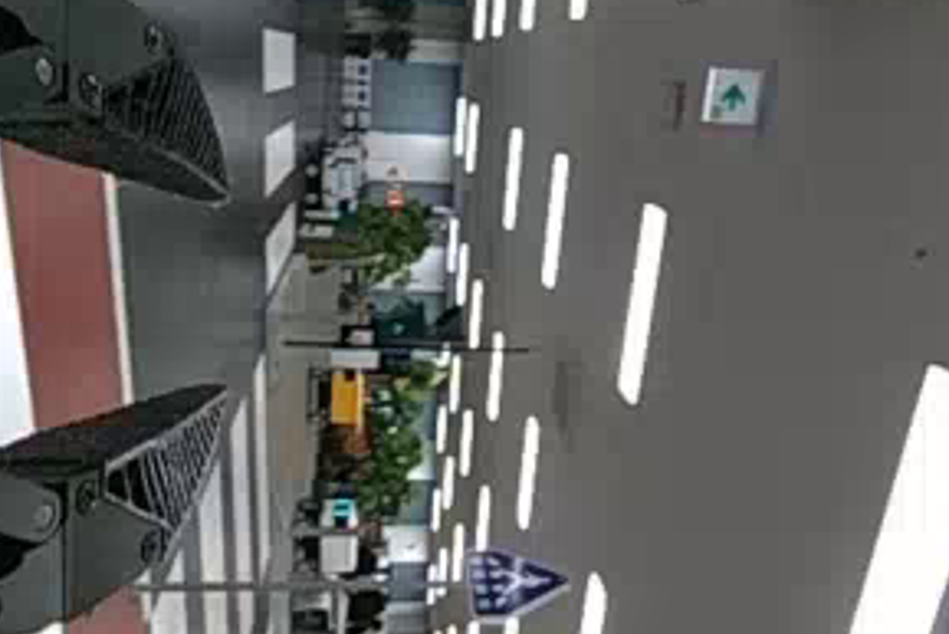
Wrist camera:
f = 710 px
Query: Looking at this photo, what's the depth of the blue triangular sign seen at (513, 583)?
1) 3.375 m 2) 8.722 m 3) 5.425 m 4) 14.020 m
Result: 1
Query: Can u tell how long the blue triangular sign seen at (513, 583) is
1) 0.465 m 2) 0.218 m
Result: 1
